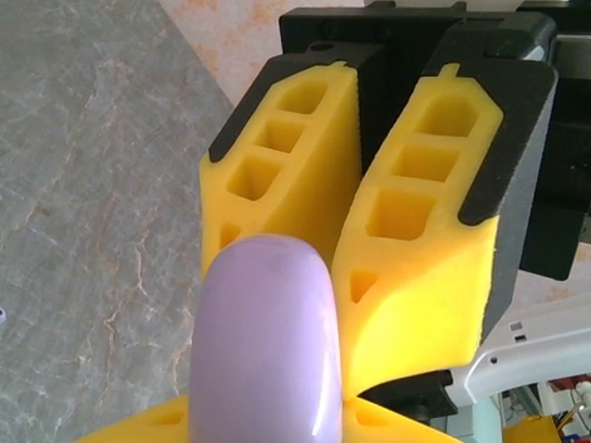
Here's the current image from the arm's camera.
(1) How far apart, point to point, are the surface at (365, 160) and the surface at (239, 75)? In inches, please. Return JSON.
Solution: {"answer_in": 23.5}
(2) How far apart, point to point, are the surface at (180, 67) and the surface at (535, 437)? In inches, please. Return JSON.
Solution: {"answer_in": 31.5}
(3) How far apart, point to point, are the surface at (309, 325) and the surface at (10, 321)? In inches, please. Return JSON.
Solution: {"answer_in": 11.4}
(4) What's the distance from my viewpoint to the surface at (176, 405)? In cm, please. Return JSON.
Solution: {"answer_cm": 8.0}
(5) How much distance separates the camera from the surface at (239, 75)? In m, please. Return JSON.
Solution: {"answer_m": 0.691}
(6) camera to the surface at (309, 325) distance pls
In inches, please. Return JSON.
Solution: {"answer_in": 2.4}
